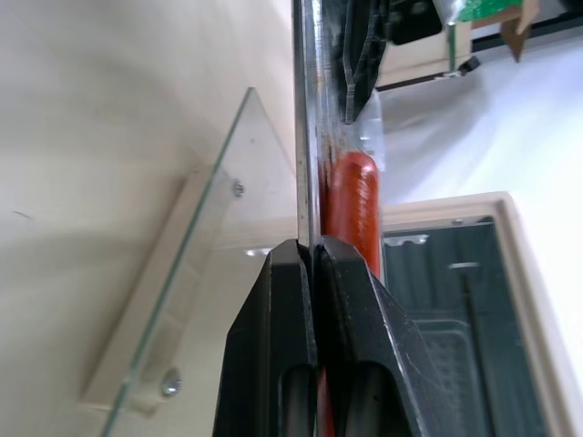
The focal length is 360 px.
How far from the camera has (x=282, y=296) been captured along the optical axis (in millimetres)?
66

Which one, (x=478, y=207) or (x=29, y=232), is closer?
(x=29, y=232)

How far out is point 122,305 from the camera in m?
0.17

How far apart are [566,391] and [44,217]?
26.1 cm

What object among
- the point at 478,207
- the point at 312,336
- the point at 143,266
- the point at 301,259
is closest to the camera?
the point at 312,336

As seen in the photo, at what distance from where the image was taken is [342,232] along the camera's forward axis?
10.9cm

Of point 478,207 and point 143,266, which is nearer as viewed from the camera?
point 143,266

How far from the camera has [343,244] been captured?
82 mm

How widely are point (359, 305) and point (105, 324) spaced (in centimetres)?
13.4

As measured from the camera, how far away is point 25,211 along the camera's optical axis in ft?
0.44

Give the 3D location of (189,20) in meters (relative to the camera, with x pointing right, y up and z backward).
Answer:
(-0.071, 0.143, -0.258)

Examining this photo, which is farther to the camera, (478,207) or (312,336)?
(478,207)

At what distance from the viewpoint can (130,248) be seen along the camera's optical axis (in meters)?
0.17

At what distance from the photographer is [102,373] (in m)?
0.15

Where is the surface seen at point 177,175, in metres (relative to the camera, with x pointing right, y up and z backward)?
(-0.066, 0.026, -0.216)

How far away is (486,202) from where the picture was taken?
10.88 inches

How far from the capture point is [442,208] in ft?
0.97

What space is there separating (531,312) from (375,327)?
0.21 meters

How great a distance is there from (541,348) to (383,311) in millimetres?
197

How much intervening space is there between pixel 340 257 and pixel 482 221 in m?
0.25

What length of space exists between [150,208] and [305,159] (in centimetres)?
12.7

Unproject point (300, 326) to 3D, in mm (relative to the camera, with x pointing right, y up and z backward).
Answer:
(2, -18, -60)

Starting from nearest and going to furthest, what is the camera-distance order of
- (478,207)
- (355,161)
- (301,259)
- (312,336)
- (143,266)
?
(312,336) → (301,259) → (355,161) → (143,266) → (478,207)
